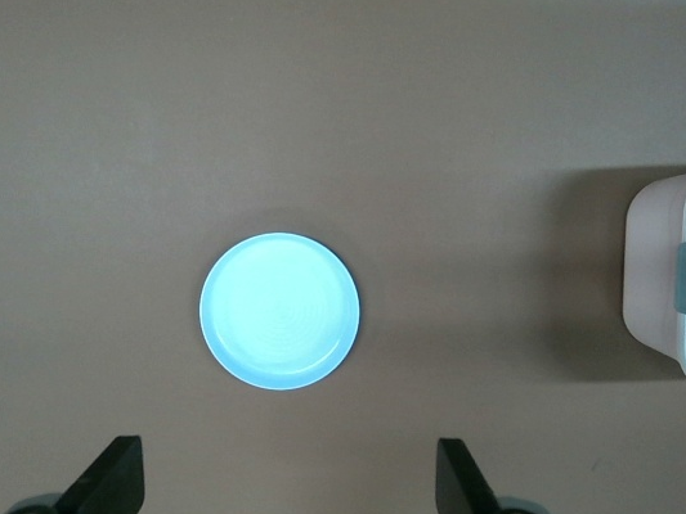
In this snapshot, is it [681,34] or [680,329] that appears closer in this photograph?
[680,329]

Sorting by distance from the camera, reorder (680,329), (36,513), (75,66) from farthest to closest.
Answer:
1. (75,66)
2. (680,329)
3. (36,513)

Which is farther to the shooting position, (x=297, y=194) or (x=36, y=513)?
(x=297, y=194)

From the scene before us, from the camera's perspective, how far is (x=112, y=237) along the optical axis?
1.900ft

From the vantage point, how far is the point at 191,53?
1.861ft

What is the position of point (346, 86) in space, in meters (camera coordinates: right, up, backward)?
(0.004, 0.194, -0.577)

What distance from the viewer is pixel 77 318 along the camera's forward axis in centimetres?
58.5

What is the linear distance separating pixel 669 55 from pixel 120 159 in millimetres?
640

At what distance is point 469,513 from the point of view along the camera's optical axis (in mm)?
115

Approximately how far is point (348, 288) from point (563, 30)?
380 mm

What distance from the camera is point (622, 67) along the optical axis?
0.587 metres

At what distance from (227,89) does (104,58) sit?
0.472 ft

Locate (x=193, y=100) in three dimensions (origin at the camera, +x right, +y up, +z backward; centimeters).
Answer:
(-17.2, 17.9, -57.2)

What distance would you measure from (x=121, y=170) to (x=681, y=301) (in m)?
0.592

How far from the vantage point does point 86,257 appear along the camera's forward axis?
0.580 metres

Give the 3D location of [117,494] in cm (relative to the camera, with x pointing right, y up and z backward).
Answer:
(-6.0, -6.4, -12.8)

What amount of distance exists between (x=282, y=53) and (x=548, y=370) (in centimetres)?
49.1

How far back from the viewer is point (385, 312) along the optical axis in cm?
59.9

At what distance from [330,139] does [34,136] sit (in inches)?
13.57

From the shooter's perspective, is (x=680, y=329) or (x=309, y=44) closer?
(x=680, y=329)

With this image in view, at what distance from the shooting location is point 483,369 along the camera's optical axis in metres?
0.608

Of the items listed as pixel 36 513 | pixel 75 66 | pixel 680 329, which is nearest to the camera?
pixel 36 513

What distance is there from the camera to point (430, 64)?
57.9 cm
